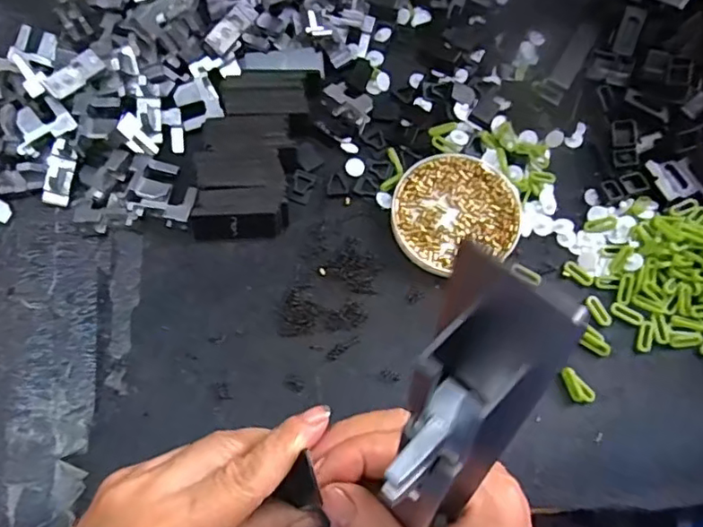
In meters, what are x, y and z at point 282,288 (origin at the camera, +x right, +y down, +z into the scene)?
(-0.040, 0.014, 0.332)

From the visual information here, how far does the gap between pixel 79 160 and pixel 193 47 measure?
10.0 centimetres

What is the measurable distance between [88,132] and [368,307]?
0.638ft

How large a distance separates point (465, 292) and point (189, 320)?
0.16m

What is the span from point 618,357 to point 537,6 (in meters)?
0.24

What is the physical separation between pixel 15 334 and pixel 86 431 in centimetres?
7.1

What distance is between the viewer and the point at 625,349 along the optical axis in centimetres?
34.1

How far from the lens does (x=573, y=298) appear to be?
0.35 m

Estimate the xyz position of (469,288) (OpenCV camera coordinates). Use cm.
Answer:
(6.9, 1.5, 34.6)

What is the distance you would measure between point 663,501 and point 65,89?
1.327ft

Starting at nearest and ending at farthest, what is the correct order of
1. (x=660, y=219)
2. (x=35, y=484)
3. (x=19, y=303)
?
(x=35, y=484)
(x=19, y=303)
(x=660, y=219)

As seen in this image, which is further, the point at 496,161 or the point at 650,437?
the point at 496,161

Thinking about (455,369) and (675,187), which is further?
(675,187)

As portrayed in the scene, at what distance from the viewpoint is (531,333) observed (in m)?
0.34

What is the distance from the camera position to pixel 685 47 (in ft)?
1.25

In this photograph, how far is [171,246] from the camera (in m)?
0.34

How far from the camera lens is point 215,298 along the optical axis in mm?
328

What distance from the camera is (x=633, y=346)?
341 mm

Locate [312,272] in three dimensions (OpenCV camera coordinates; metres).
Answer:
(-0.023, 0.005, 0.337)

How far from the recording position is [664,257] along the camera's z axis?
0.35 meters

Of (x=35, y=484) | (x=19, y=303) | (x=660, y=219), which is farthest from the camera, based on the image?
(x=660, y=219)

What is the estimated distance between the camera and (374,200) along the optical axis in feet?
1.17

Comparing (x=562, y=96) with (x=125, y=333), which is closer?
(x=125, y=333)
